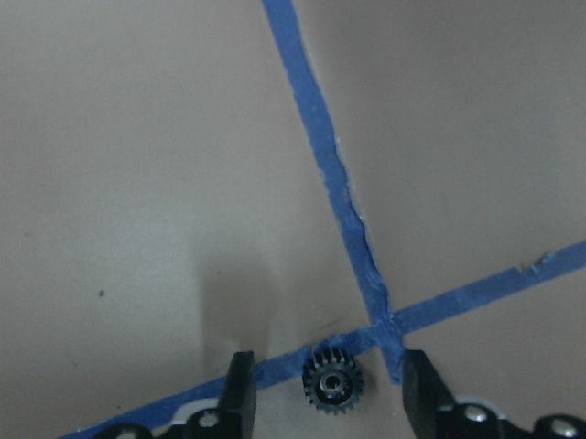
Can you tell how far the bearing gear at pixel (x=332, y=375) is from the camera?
The z-distance from the camera to the bearing gear at pixel (x=332, y=375) is 15.4 centimeters.
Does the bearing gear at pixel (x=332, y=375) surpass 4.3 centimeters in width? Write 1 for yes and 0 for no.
0
